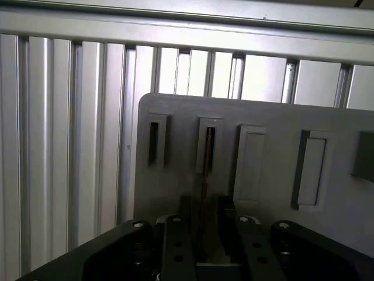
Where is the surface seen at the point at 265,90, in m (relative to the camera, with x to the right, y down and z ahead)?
(0.057, -0.038, 0.169)

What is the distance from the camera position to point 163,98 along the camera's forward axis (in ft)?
0.536

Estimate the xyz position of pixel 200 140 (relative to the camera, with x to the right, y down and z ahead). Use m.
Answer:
(0.009, -0.002, 0.157)

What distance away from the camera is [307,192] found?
0.541 feet

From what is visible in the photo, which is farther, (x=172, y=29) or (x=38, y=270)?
(x=172, y=29)

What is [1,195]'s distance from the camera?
0.611 ft

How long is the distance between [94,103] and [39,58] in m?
0.052

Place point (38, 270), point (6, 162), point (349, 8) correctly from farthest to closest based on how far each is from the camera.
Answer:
1. point (6, 162)
2. point (349, 8)
3. point (38, 270)

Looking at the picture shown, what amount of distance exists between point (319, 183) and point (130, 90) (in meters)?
0.153

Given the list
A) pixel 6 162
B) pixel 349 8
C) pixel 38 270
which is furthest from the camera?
pixel 6 162

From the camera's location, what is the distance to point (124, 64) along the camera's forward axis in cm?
17.0

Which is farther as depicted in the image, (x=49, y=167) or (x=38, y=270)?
(x=49, y=167)

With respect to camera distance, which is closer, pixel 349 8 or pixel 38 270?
pixel 38 270

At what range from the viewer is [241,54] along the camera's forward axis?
168 mm

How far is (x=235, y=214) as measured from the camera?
5.00 inches

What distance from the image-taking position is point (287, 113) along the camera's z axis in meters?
0.162

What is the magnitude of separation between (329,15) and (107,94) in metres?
0.170

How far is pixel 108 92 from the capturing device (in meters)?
0.173

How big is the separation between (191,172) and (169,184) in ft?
0.064

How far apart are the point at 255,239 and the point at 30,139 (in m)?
0.178

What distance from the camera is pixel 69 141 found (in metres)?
0.179

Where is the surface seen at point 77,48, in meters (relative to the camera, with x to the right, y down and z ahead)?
(-0.083, -0.071, 0.172)

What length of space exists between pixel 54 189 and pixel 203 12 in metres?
0.177
